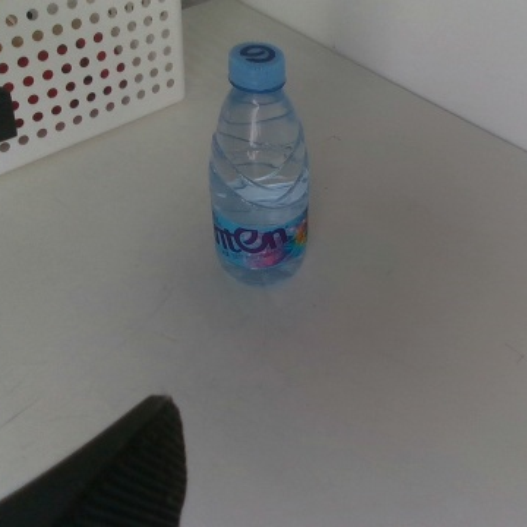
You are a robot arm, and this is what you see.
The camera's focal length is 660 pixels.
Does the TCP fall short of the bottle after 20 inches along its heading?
no
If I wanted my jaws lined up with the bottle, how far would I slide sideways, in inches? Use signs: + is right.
-2.4
